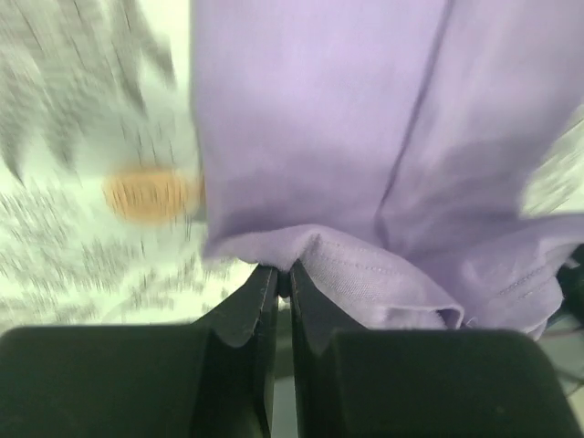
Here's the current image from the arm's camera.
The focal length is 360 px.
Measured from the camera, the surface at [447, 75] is 17.6 centimetres away.
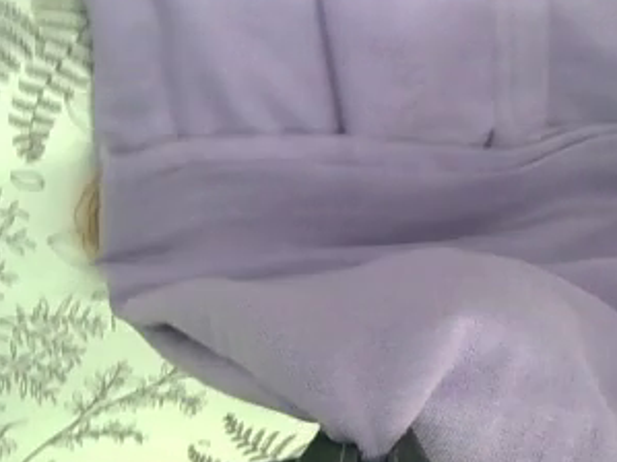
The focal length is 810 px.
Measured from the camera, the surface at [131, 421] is 30.3 centimetres away.
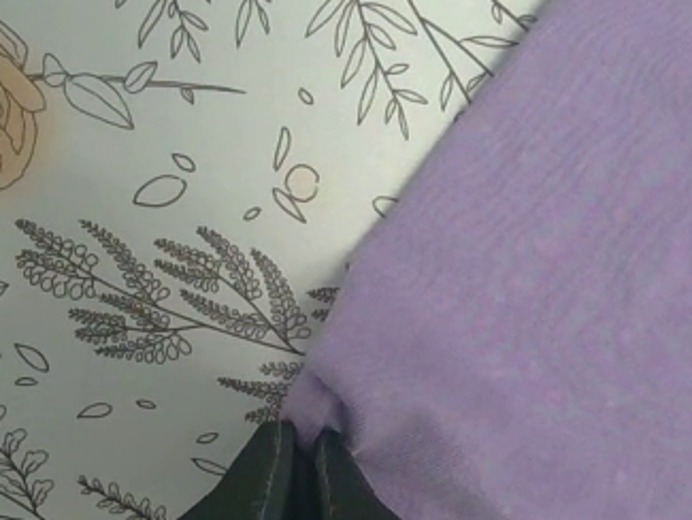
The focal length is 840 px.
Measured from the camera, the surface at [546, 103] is 14.5 centimetres away.
